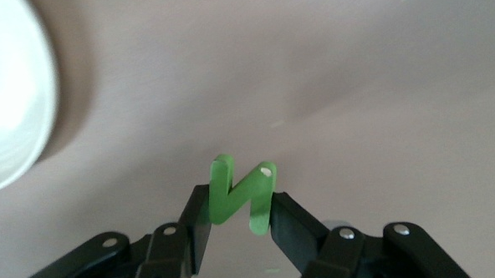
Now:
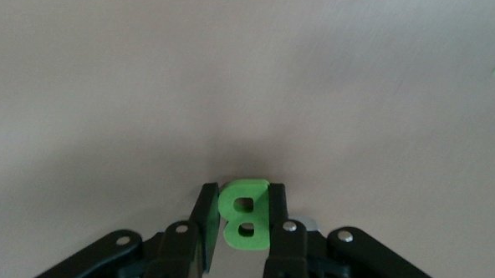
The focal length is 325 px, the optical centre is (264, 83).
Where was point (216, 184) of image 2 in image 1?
on the gripper
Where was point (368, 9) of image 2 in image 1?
hidden
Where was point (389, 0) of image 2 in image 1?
hidden
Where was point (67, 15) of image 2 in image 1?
[13, 255]
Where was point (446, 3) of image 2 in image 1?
[229, 239]
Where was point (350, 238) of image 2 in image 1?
on the gripper
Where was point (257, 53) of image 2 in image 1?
hidden
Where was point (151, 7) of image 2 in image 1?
[61, 249]
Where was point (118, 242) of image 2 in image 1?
on the gripper
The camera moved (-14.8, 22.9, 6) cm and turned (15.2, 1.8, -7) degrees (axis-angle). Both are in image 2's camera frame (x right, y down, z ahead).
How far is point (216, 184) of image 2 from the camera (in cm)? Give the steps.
Same point in image 1: it moves with the camera, so can't triangulate
Depth by eye: about 15.5 cm
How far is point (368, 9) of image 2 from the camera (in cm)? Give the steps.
Same point in image 1: hidden, so can't triangulate
Depth by eye: about 16.3 cm
